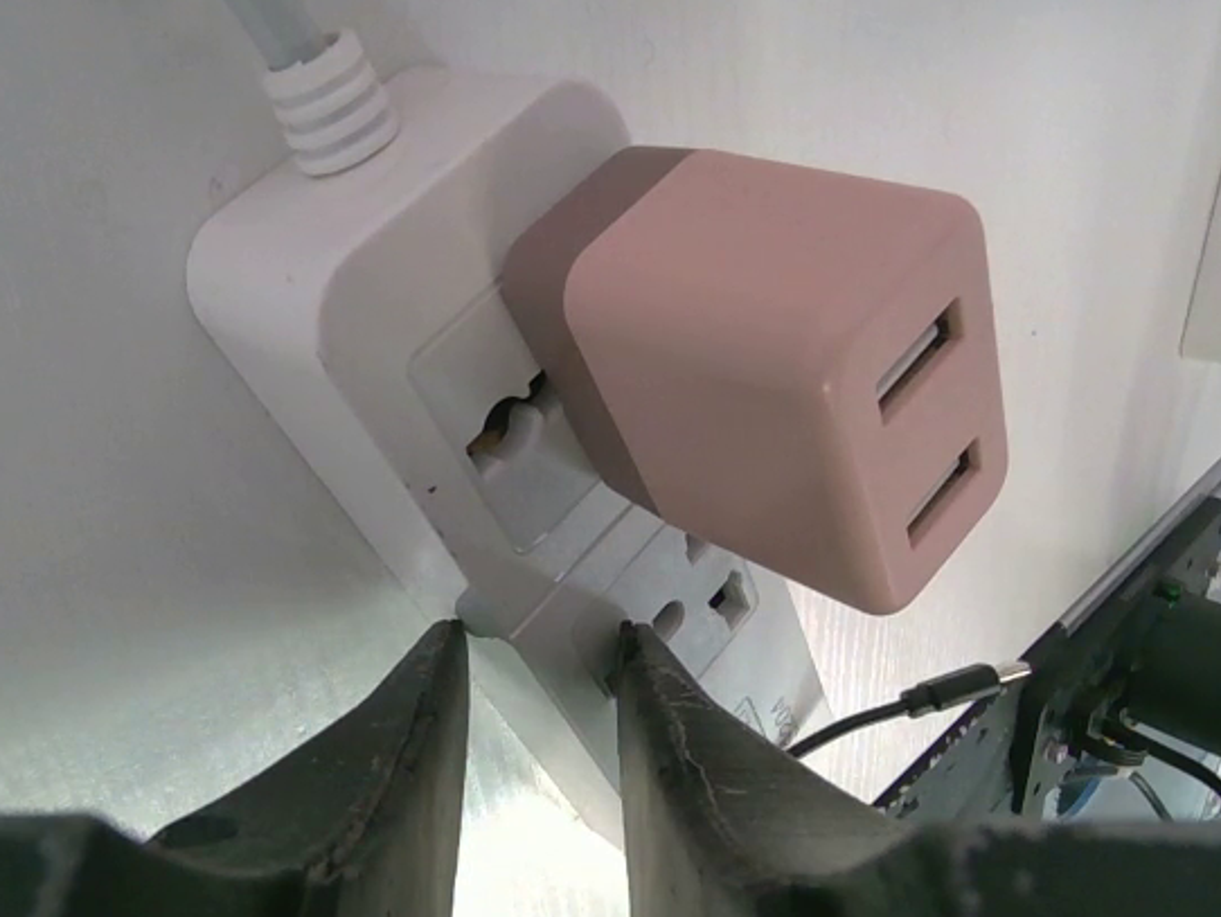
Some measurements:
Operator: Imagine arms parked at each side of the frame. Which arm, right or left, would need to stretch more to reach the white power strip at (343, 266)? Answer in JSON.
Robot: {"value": "right"}
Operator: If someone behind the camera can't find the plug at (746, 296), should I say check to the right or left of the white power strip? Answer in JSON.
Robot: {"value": "right"}
